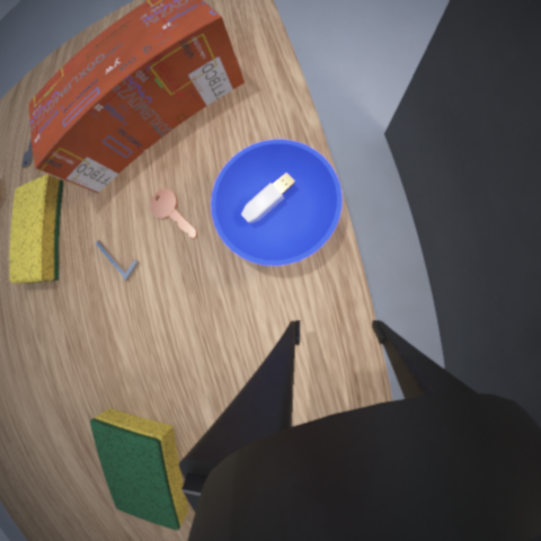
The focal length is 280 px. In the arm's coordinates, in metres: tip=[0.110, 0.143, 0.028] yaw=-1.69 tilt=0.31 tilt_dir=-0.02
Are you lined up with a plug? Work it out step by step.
Plug: at (267, 198)
Where the gripper would land: (331, 315)
Gap right in the picture ≈ -0.041 m
Gap up in the picture ≈ 0.073 m
Picture right, in the arm's axes = (cos(yaw), sin(yaw)) = (cos(-1.69), sin(-1.69)) = (-0.119, -0.993)
Picture up, in the arm's axes = (-sin(yaw), cos(yaw)) = (0.993, -0.119)
Move = gap right × picture right + gap up × picture up = -0.041 × (-0.119, -0.993) + 0.073 × (0.993, -0.119) = (0.077, 0.032) m
Target = tip + move = (0.110, 0.143) + (0.077, 0.032) = (0.187, 0.175) m
Length of the move = √(0.077² + 0.032²) = 0.083 m
Lined up (within 0.02 m)? 0.083 ≥ 0.02, so no
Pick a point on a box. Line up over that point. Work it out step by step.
Box: at (131, 90)
Where the gripper would land: (331, 315)
Gap right in the picture ≈ -0.125 m
Gap up in the picture ≈ 0.139 m
Picture right, in the arm's axes = (cos(yaw), sin(yaw)) = (cos(-1.69), sin(-1.69)) = (-0.119, -0.993)
Picture up, in the arm's axes = (-sin(yaw), cos(yaw)) = (0.993, -0.119)
Move = gap right × picture right + gap up × picture up = -0.125 × (-0.119, -0.993) + 0.139 × (0.993, -0.119) = (0.153, 0.108) m
Target = tip + move = (0.110, 0.143) + (0.153, 0.108) = (0.263, 0.251) m
Length of the move = √(0.153² + 0.108²) = 0.187 m
Lined up already (within 0.02 m)? 0.187 ≥ 0.02, so no
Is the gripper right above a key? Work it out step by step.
Key: at (169, 210)
Where the gripper would land: (331, 315)
Gap right in the picture ≈ -0.115 m
Gap up in the picture ≈ 0.072 m
Picture right, in the arm's axes = (cos(yaw), sin(yaw)) = (cos(-1.69), sin(-1.69)) = (-0.119, -0.993)
Picture up, in the arm's axes = (-sin(yaw), cos(yaw)) = (0.993, -0.119)
Move = gap right × picture right + gap up × picture up = -0.115 × (-0.119, -0.993) + 0.072 × (0.993, -0.119) = (0.085, 0.106) m
Target = tip + move = (0.110, 0.143) + (0.085, 0.106) = (0.195, 0.249) m
Length of the move = √(0.085² + 0.106²) = 0.136 m
Lined up (within 0.02 m)? 0.136 ≥ 0.02, so no
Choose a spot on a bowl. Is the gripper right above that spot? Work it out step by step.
Bowl: at (291, 215)
Where the gripper would land: (331, 315)
Gap right in the picture ≈ -0.027 m
Gap up in the picture ≈ 0.064 m
Picture right, in the arm's axes = (cos(yaw), sin(yaw)) = (cos(-1.69), sin(-1.69)) = (-0.119, -0.993)
Picture up, in the arm's axes = (-sin(yaw), cos(yaw)) = (0.993, -0.119)
Move = gap right × picture right + gap up × picture up = -0.027 × (-0.119, -0.993) + 0.064 × (0.993, -0.119) = (0.067, 0.019) m
Target = tip + move = (0.110, 0.143) + (0.067, 0.019) = (0.177, 0.162) m
Length of the move = √(0.067² + 0.019²) = 0.070 m
Lined up (within 0.02 m)? 0.070 ≥ 0.02, so no
